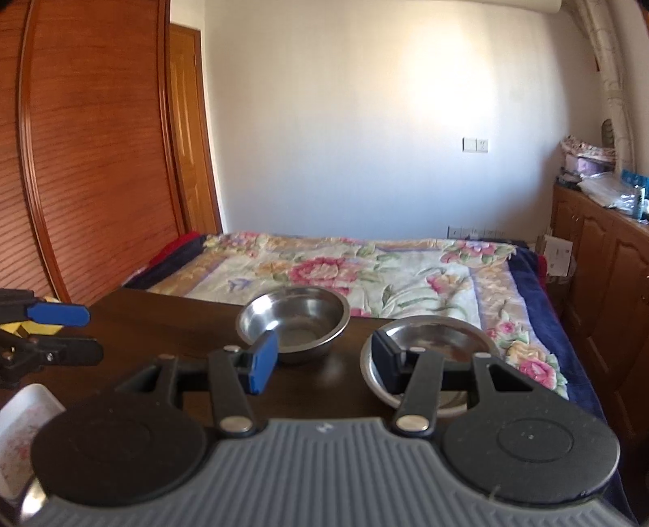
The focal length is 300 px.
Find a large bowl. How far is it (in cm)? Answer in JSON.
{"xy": [307, 317], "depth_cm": 36.4}
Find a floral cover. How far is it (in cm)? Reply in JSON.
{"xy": [460, 279], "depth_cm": 97.1}
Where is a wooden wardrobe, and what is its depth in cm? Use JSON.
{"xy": [89, 183], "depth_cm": 79.0}
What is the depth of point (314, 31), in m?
1.58
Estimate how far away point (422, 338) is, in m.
0.29
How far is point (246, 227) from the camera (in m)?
2.38
